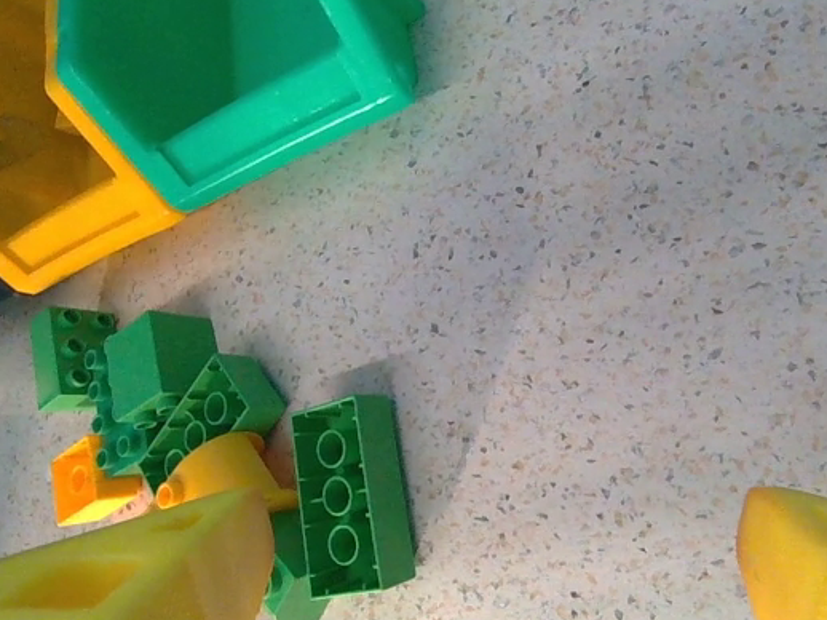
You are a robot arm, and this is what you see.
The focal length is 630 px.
<question>In the camera image, if the gripper moves a little to the right, is it moving away from or toward the green brick at x=160, y=353?</question>
<answer>away from</answer>
<question>From the camera's view, which side of the gripper is the green lego at x=64, y=334 on, left or right?</question>
<answer>left</answer>
